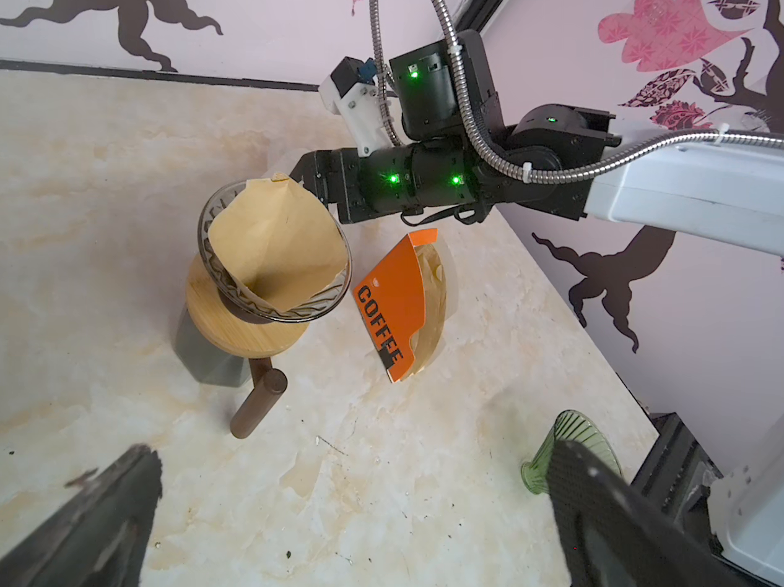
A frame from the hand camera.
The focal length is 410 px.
**Would the brown rod @ x=268, y=377 appear on the right or left if this photo were shown unmirrored?**
left

**In a horizontally flipped copy of this photo, which side would the brown paper coffee filter @ x=425, y=341 be on compared with the brown rod @ x=268, y=377, right or left?**
left

**With depth measured from the camera, does `depth(the brown rod @ x=268, y=377) < depth(the brown paper coffee filter @ x=425, y=341)` hold?**
yes

**To line up the gripper with the brown paper coffee filter @ x=425, y=341, which way, left or right, should the gripper be moved in the camera's view?**
right

**Towing the brown paper coffee filter @ x=425, y=341 and the brown rod @ x=268, y=377 away from the lens together, is the brown rod @ x=268, y=377 the trailing one?**
yes

